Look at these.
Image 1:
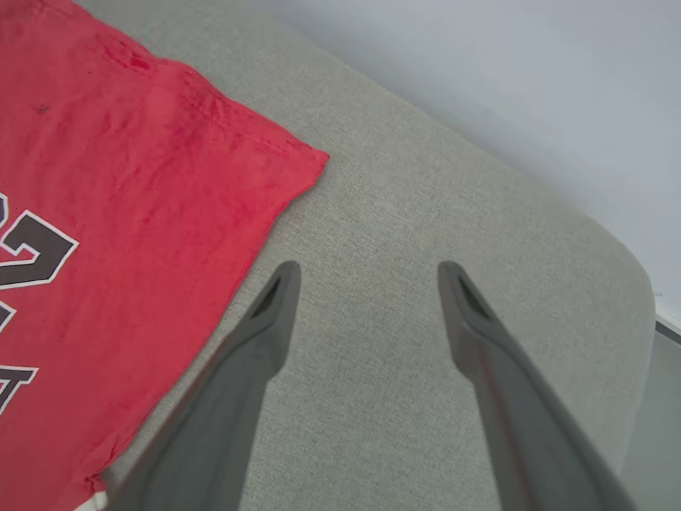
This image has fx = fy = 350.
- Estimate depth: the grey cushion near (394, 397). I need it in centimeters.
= 25.6
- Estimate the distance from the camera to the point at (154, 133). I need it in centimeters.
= 25.9
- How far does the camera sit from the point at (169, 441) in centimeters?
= 5.9
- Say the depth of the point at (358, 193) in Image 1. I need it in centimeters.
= 28.0
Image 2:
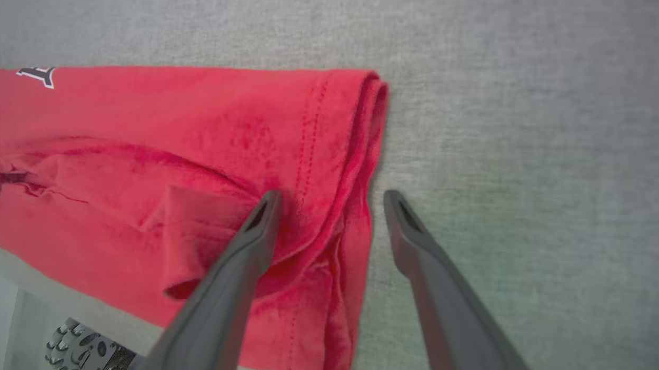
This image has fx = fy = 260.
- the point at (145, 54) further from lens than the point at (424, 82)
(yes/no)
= Yes.
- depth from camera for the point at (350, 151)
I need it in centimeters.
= 10.4
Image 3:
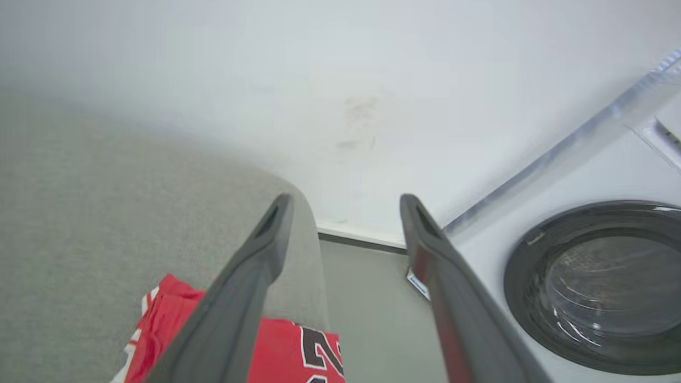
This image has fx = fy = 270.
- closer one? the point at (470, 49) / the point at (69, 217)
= point at (69, 217)
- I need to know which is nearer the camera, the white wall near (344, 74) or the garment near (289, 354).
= garment
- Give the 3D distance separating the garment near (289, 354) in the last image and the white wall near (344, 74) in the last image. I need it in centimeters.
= 44.2
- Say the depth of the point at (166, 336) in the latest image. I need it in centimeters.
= 19.2
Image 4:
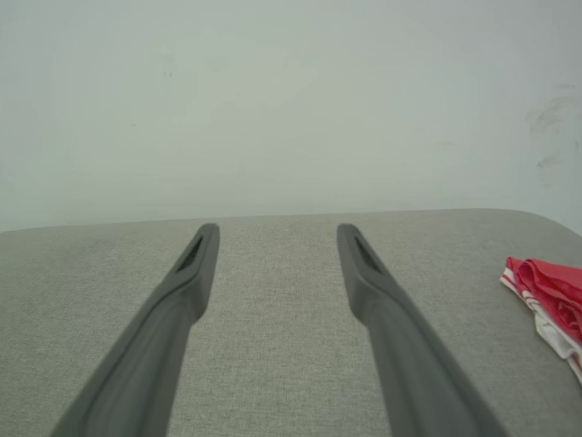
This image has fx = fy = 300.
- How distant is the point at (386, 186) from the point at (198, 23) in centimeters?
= 49.5
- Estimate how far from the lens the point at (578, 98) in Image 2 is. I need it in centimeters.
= 8.9
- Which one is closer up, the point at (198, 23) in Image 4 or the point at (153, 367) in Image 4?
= point at (153, 367) in Image 4
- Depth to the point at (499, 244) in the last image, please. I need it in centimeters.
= 38.2
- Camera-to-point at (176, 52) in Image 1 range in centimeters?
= 27.9
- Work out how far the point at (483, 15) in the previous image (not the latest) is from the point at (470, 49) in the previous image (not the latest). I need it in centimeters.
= 5.7
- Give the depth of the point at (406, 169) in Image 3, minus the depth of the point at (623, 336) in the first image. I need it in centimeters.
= 39.0
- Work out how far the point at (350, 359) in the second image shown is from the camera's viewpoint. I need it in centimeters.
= 11.2
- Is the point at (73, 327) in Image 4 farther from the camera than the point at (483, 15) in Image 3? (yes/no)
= No.
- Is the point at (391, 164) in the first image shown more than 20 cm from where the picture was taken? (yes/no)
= Yes.
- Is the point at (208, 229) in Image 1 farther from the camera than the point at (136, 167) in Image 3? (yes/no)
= No.
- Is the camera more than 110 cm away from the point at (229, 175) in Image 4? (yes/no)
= No.
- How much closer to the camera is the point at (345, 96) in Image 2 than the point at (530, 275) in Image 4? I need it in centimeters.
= 18.6
